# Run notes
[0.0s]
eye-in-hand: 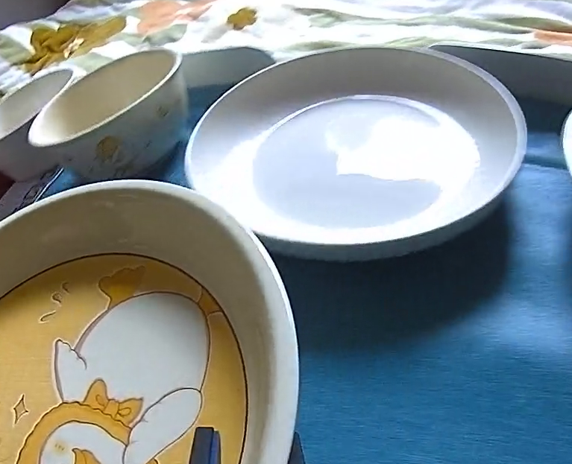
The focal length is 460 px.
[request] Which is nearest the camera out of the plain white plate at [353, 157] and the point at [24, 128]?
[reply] the plain white plate at [353, 157]
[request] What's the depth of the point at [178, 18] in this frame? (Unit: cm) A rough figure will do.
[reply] ~94cm
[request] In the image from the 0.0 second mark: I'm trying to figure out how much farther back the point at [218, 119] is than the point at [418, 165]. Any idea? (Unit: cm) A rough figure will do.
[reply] ~4cm
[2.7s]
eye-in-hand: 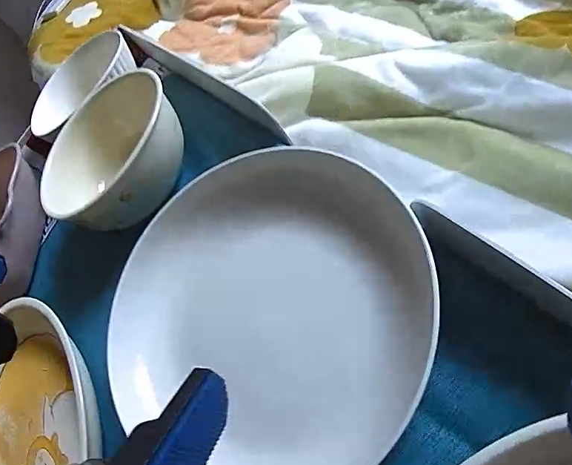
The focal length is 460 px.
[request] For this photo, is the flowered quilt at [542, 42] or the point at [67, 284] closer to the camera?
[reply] the point at [67, 284]
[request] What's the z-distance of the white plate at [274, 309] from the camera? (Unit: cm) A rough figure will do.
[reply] ~21cm
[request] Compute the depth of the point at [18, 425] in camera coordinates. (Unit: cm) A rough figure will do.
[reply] ~27cm
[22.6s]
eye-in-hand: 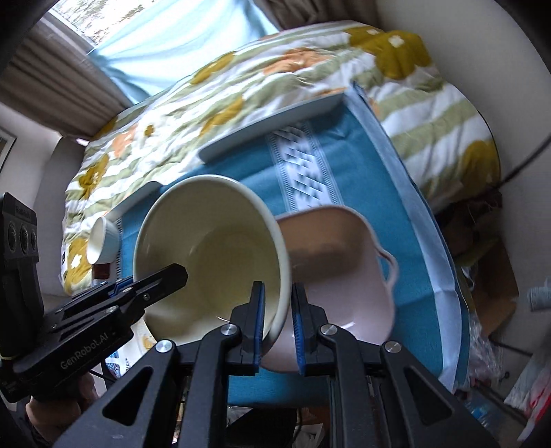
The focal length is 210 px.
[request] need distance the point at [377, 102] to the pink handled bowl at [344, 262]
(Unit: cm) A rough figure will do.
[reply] ~50cm
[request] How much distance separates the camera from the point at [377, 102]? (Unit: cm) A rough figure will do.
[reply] ~44cm
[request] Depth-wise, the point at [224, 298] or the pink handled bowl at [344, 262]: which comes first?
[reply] the point at [224, 298]
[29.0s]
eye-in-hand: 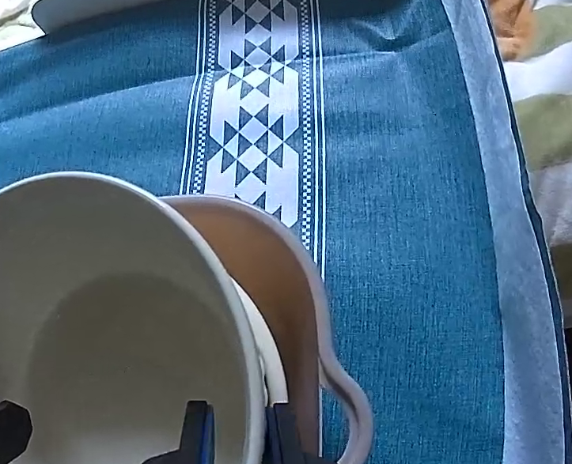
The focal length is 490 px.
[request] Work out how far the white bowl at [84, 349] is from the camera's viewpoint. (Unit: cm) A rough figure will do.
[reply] ~14cm
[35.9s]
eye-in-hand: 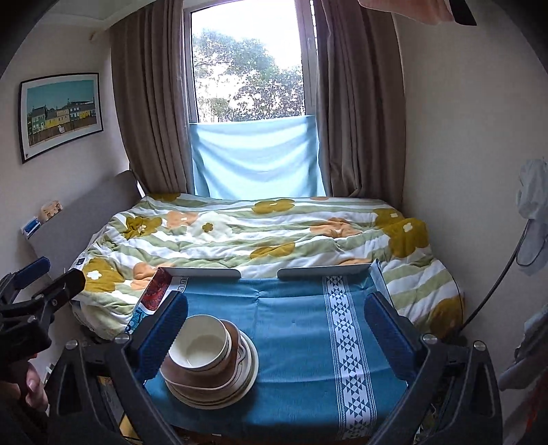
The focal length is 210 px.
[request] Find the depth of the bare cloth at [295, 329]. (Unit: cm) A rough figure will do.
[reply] ~41cm
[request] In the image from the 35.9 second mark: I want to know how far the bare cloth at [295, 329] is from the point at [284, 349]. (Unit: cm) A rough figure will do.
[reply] ~5cm
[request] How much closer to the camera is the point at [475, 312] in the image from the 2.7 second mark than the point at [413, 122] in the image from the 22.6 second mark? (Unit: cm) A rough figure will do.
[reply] 22cm
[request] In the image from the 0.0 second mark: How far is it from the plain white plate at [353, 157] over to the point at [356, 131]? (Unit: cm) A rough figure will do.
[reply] ~2cm
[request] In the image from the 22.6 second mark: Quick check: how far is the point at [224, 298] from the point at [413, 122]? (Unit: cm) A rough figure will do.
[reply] ~55cm
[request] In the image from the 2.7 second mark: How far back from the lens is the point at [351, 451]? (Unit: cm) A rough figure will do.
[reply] ~16cm
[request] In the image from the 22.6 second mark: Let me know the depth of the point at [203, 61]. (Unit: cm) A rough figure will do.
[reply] ~84cm
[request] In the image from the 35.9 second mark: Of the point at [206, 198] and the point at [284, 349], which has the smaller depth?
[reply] the point at [284, 349]
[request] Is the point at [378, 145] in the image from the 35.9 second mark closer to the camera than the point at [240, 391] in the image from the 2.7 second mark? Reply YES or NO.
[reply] NO
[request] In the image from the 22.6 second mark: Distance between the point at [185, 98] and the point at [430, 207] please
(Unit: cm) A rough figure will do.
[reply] ~97cm
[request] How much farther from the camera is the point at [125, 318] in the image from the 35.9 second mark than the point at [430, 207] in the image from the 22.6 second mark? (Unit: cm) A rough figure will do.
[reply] 13cm
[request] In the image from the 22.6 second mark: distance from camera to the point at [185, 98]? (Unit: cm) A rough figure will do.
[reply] ~71cm
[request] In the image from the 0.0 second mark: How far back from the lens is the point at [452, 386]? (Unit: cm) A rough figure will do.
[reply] ~15cm
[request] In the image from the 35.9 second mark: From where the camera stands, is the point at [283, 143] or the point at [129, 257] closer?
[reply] the point at [129, 257]
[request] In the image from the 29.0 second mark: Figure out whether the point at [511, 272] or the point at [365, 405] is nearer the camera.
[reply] the point at [365, 405]
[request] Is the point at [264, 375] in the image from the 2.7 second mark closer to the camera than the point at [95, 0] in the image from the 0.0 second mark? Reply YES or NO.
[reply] YES
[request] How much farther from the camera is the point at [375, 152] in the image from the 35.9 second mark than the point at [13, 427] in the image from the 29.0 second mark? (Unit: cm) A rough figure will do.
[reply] 119cm
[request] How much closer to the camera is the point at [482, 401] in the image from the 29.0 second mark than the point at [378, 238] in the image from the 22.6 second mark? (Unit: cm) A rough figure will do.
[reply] 5cm
